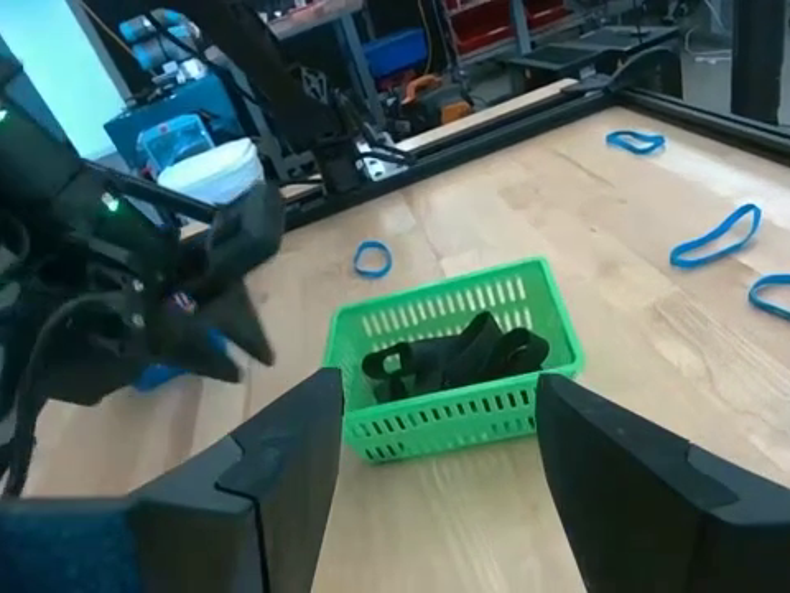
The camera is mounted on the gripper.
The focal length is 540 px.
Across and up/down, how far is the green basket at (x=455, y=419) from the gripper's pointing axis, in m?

0.022 m to the right and 0.110 m down

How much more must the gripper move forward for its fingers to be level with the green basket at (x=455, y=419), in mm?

159 mm

